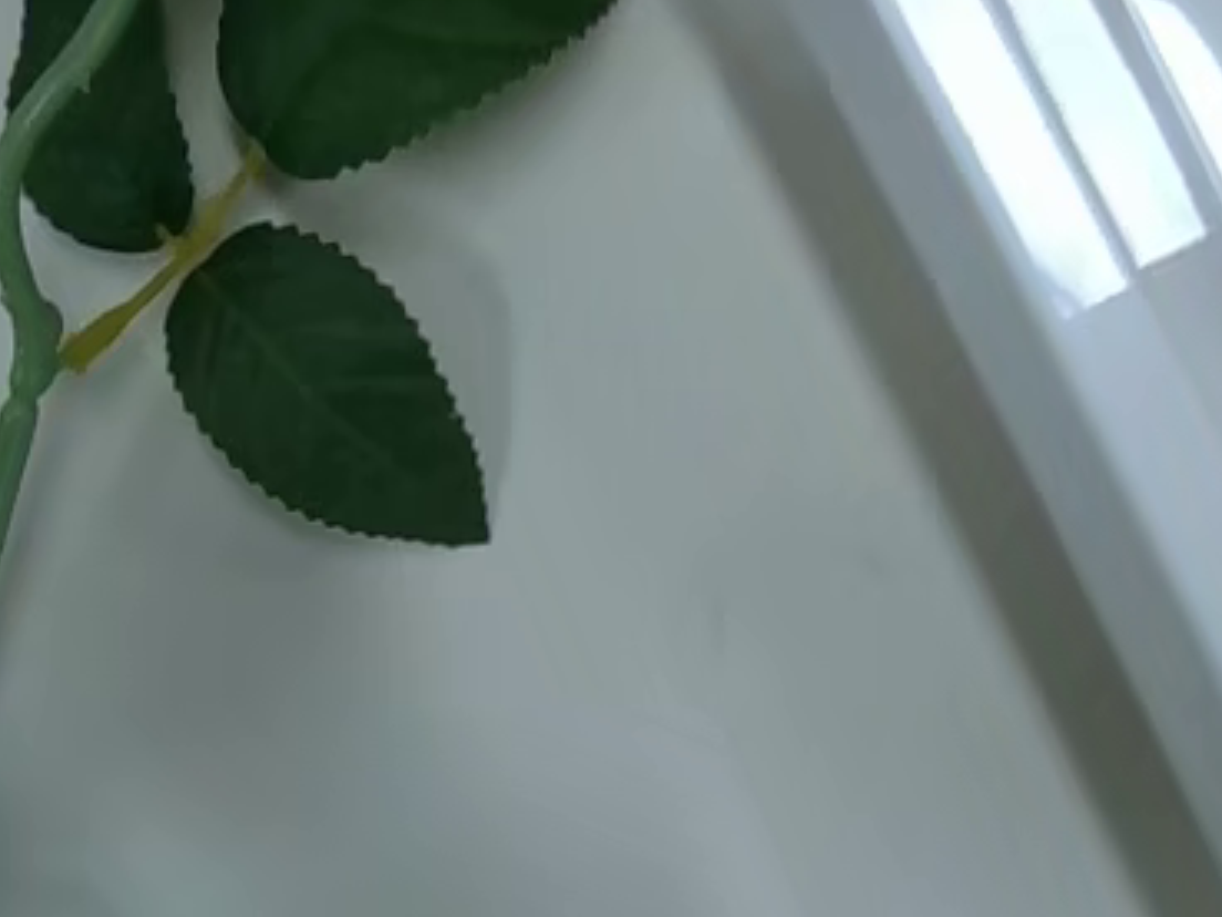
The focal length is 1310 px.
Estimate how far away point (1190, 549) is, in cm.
17.1
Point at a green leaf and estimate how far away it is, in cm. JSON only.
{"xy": [300, 370], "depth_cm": 19.1}
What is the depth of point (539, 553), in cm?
19.3
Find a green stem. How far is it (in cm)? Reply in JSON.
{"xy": [41, 333], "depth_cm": 19.7}
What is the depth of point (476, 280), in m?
0.190
